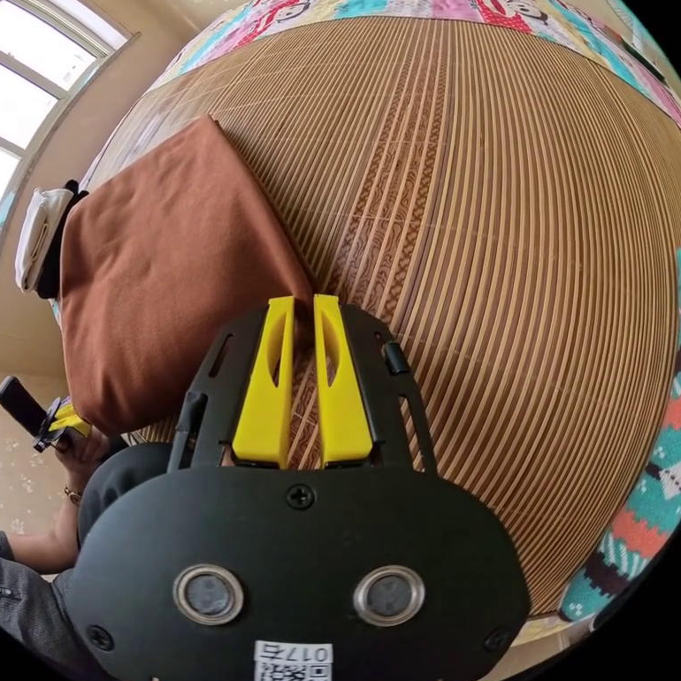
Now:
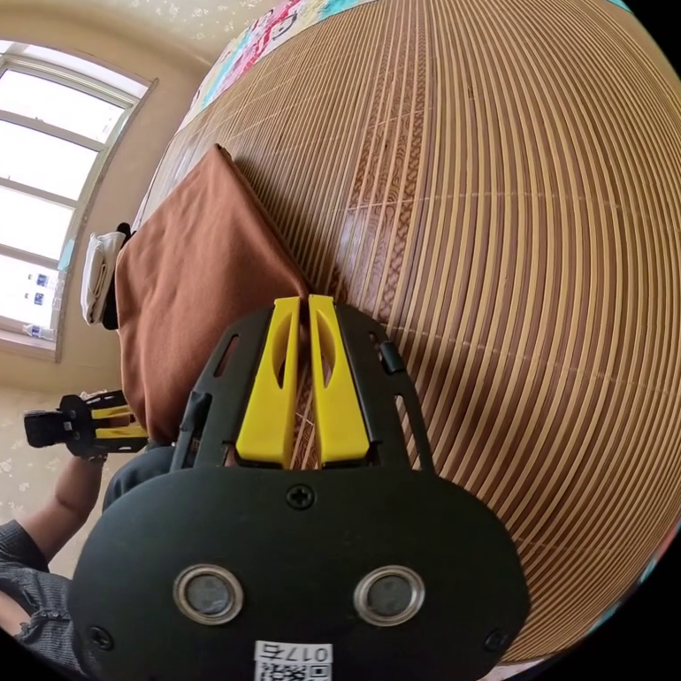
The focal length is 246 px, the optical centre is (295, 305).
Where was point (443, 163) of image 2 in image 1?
[451, 197]
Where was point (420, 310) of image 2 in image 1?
[421, 322]
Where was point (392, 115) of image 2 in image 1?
[405, 137]
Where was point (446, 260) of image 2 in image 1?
[445, 282]
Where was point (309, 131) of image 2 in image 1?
[316, 127]
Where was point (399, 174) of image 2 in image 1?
[408, 196]
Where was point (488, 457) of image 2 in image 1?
[469, 444]
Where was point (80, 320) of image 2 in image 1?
[12, 284]
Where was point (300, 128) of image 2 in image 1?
[305, 121]
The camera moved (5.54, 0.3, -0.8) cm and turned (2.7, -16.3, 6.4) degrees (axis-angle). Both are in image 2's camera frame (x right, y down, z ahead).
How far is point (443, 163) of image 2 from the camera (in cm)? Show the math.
Same point in image 1: (451, 197)
Lens distortion: too large to triangulate
Depth by eye: about 13.8 cm
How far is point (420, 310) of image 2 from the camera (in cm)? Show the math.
Same point in image 1: (421, 322)
Lens distortion: too large to triangulate
Depth by eye: about 13.8 cm
